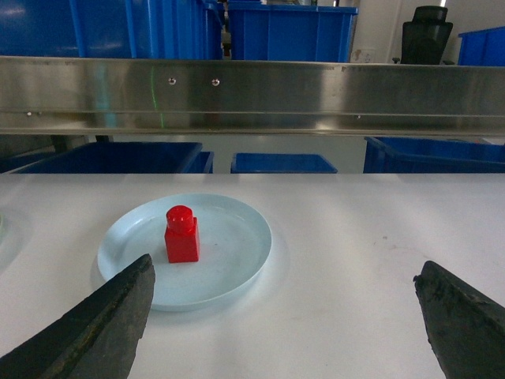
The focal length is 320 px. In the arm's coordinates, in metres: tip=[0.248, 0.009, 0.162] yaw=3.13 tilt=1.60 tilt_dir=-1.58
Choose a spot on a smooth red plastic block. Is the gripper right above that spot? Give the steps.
Smooth red plastic block: pixel (181, 234)
Where the gripper would land: below the picture
Gap right in the picture ≈ -0.087 m
Gap up in the picture ≈ 0.179 m
Picture right, in the arm's axes = (cos(yaw), sin(yaw)) = (cos(3.13), sin(3.13)) = (-1.000, 0.012)
Picture up, in the arm's axes = (-sin(yaw), cos(yaw)) = (-0.012, -1.000)
Move = gap right * picture right + gap up * picture up = -0.087 * (-1.000, 0.012) + 0.179 * (-0.012, -1.000) = (0.085, -0.180) m
Target = tip + move = (0.248, 0.009) + (0.085, -0.180) = (0.333, -0.171) m
Distance to move = sqrt(0.085^2 + (-0.180)^2) = 0.199 m
Lined up (within 0.02 m)? 0.199 >= 0.02, so no
